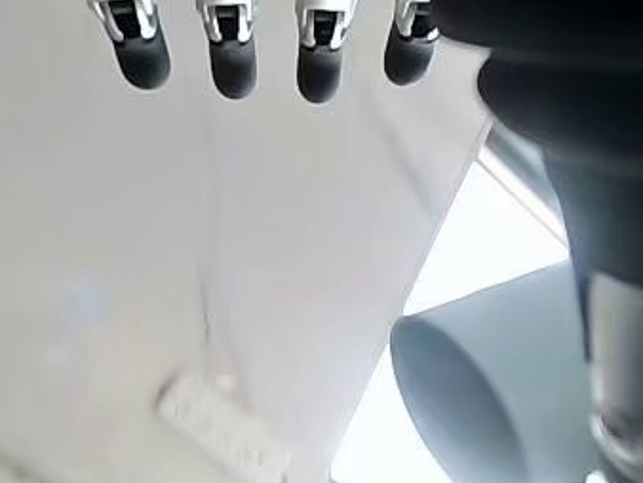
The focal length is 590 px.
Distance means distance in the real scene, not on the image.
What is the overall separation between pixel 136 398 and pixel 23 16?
0.566m

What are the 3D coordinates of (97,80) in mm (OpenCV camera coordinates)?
(-333, -240, 879)

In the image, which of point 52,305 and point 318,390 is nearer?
point 52,305

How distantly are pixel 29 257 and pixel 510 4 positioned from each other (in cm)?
83.8

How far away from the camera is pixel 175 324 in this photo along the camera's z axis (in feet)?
2.859

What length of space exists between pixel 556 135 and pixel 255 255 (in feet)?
2.937

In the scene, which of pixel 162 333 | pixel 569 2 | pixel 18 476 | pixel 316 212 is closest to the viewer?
pixel 569 2

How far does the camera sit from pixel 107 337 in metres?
0.822

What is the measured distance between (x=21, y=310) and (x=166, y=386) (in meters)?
0.218

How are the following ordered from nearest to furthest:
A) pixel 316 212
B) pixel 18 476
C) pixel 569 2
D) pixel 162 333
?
1. pixel 569 2
2. pixel 18 476
3. pixel 162 333
4. pixel 316 212

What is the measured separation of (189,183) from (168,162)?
44 millimetres

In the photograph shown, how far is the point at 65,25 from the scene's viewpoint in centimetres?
87.0

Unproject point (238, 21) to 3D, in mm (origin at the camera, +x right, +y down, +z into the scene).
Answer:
(-29, -76, 203)

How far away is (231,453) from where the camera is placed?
33.90 inches

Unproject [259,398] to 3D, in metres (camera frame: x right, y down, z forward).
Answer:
(-0.095, 0.240, 0.916)

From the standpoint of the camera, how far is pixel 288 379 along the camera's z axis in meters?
0.947

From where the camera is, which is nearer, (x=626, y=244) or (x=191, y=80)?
(x=626, y=244)

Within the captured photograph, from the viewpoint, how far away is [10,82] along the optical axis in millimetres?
819

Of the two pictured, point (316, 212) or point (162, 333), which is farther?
point (316, 212)

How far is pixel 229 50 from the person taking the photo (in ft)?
0.699

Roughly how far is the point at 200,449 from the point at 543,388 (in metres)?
0.703

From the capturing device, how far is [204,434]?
84.7 centimetres

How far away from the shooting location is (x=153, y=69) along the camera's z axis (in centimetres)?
19.7
